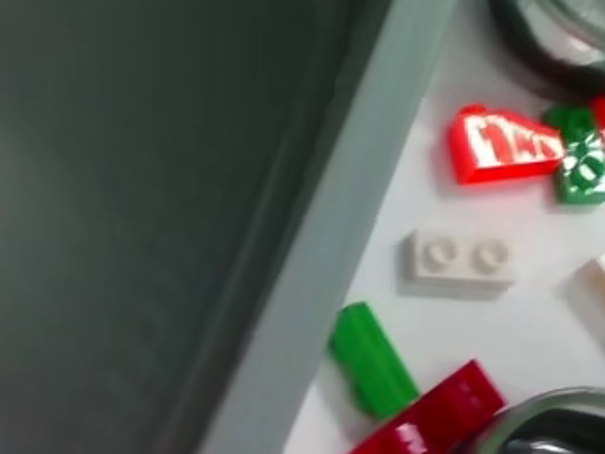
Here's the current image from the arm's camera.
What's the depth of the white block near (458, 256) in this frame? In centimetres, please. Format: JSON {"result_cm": 32.9}
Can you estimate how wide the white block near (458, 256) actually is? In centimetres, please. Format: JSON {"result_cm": 1.5}
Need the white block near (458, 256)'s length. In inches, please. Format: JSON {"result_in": 1.2}
